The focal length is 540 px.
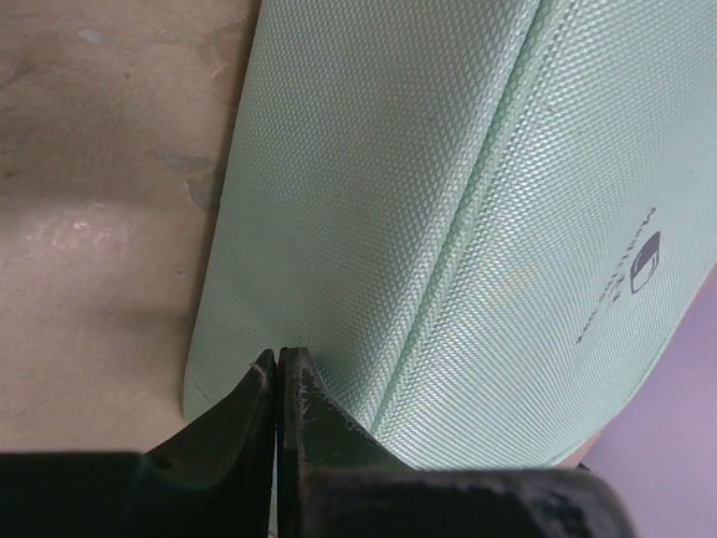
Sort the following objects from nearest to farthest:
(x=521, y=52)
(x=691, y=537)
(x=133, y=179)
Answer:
(x=521, y=52) < (x=133, y=179) < (x=691, y=537)

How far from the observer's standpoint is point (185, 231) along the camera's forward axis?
0.177 metres

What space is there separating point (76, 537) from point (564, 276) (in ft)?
0.495

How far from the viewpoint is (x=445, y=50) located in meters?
0.110

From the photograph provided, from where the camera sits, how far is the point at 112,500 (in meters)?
0.032

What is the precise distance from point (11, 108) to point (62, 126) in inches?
0.50

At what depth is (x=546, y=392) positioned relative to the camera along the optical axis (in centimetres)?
19.7

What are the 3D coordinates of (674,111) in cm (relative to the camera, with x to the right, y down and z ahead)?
(8.7, -4.4, 15.5)

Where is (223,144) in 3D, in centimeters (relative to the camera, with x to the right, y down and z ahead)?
(-4.4, -4.0, 17.0)

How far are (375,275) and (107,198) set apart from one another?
85 mm

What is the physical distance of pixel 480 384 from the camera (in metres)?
0.157

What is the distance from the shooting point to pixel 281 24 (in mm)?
142

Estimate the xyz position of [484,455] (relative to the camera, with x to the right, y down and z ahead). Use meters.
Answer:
(0.043, 0.064, 0.187)

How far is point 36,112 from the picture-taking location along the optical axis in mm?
129

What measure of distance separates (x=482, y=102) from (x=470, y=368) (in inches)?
2.86

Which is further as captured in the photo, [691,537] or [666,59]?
[691,537]

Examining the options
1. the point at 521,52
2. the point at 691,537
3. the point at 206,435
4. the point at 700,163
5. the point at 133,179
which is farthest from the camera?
the point at 691,537

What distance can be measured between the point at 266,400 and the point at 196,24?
0.106 meters

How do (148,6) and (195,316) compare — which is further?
(195,316)

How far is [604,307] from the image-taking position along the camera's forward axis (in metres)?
0.195

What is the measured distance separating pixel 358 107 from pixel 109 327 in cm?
11.3

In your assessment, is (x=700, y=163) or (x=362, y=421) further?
(x=700, y=163)

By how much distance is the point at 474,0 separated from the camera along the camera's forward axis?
0.106 metres
